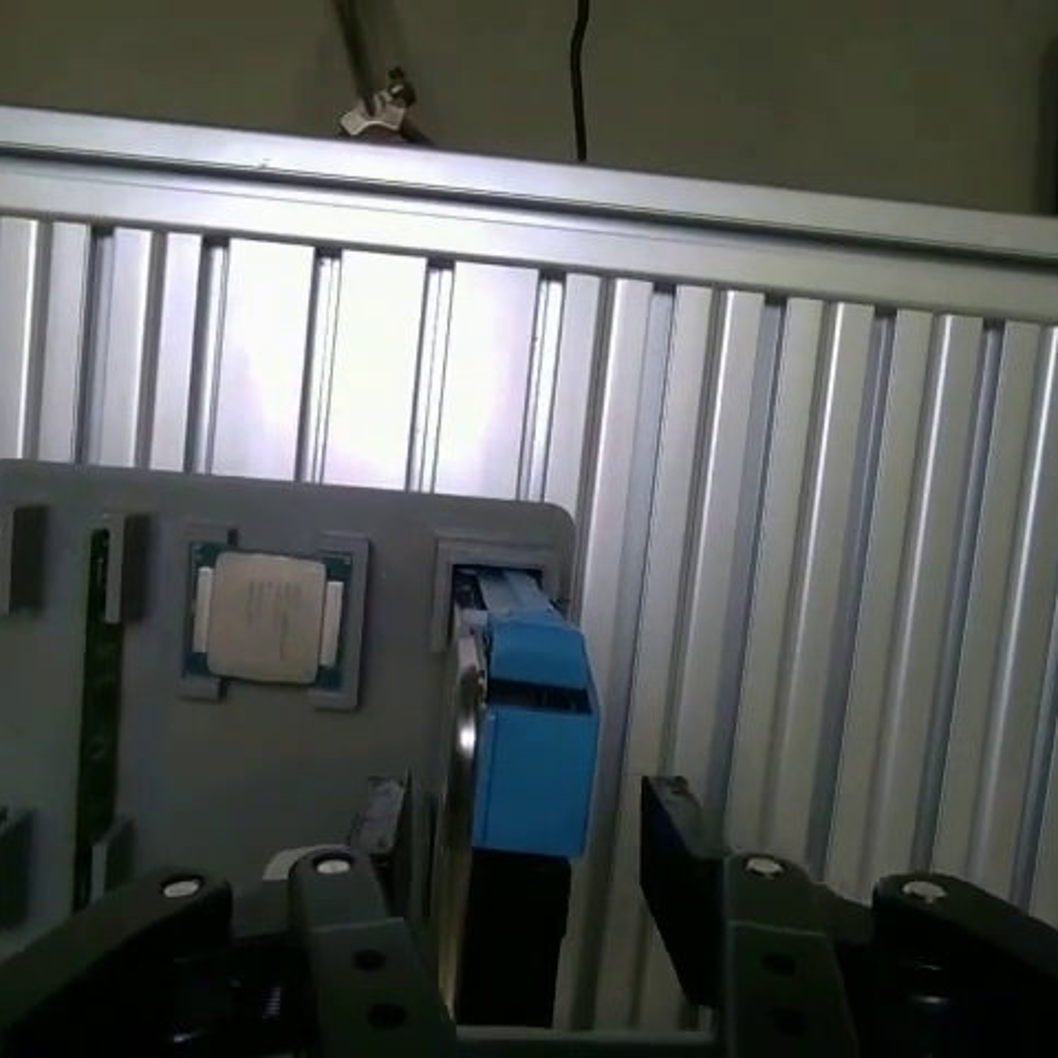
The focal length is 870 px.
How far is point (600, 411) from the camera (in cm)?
30.5
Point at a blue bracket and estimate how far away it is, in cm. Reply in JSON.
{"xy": [536, 754], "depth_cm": 15.5}
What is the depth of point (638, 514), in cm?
30.8
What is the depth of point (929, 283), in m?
0.306
